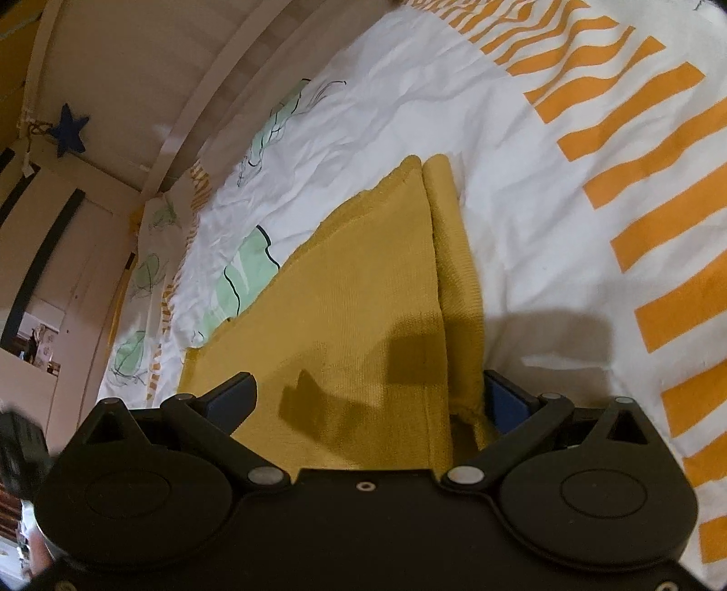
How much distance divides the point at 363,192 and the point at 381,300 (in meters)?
0.10

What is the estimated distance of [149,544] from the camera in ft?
0.11

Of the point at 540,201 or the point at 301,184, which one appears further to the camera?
the point at 301,184

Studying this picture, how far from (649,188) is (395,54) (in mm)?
309

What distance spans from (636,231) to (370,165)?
0.19 m

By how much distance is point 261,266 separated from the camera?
31.6 cm

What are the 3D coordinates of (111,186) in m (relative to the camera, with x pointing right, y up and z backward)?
(-1.043, 0.460, -1.027)

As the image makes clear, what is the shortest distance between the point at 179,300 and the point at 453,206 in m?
0.63

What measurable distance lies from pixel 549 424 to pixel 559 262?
0.07 meters

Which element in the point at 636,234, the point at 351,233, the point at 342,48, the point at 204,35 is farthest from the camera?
the point at 204,35

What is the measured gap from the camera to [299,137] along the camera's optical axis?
40.1 centimetres

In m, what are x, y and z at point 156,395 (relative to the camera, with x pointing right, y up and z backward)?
(-0.380, -0.171, -0.509)

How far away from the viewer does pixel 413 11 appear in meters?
0.32

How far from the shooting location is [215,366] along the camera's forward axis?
31.1 centimetres

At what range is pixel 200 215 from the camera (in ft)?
2.56

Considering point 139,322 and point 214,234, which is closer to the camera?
point 214,234

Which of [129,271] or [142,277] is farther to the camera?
[129,271]

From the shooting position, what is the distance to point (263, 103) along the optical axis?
0.73 m

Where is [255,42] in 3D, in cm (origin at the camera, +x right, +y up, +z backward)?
(-31.4, 71.8, -70.8)

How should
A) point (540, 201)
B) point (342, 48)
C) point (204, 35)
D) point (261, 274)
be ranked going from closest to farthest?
point (540, 201)
point (261, 274)
point (342, 48)
point (204, 35)

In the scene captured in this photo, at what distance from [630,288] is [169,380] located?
59.7 centimetres

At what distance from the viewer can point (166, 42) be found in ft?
2.14

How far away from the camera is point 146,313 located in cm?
74.5
